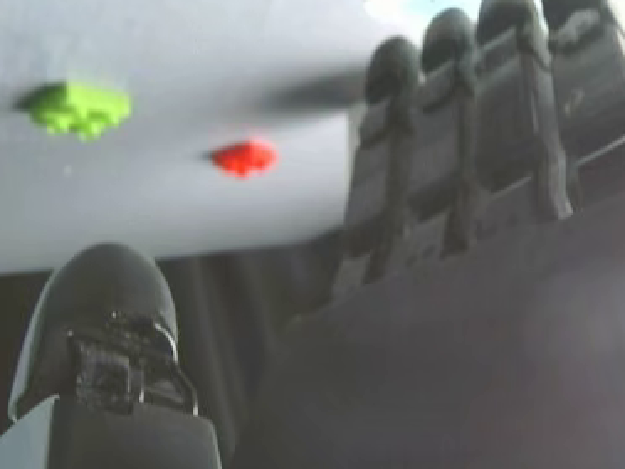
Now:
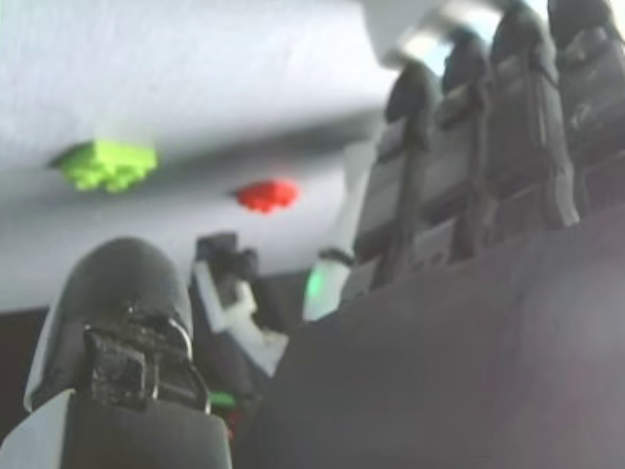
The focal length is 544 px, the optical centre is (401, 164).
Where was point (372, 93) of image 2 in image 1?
[357, 47]
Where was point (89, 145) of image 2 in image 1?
[61, 85]
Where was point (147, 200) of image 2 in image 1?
[119, 153]
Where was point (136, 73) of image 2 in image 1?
[112, 3]
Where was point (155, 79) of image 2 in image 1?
[131, 13]
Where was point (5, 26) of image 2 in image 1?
out of view
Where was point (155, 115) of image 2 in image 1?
[130, 55]
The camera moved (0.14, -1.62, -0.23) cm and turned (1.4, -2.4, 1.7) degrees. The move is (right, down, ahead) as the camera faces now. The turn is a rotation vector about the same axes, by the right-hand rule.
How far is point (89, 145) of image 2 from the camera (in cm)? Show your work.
Same point in image 1: (61, 85)
Lens distortion: small
With the camera's turn undone = (61, 85) rotated by (-1.4, 2.4, -1.7) degrees = (91, 110)
Shift in y = 110 − 145 = -35 px
Pixels from centre = 110 − 164 = -54 px
Depth = (focal length × move down − pixels from centre × move ahead) ÷ shift = (544 × (-1.62) − (-54) × (-0.23)) ÷ (-35) = (-881.28 − 12.42) ÷ (-35) = -893.7 ÷ (-35) = 25.5 cm
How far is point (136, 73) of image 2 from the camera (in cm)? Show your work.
Same point in image 1: (112, 3)
Lens distortion: small
With the camera's turn undone = (112, 3) rotated by (-1.4, 2.4, -1.7) degrees = (138, 29)
Shift in y = 29 − 73 = -44 px
Pixels from centre = 29 − 164 = -135 px
Depth = (focal length × move down − pixels from centre × move ahead) ÷ shift = (544 × (-1.62) − (-135) × (-0.23)) ÷ (-44) = (-881.28 − 31.05) ÷ (-44) = -912.33 ÷ (-44) = 20.7 cm
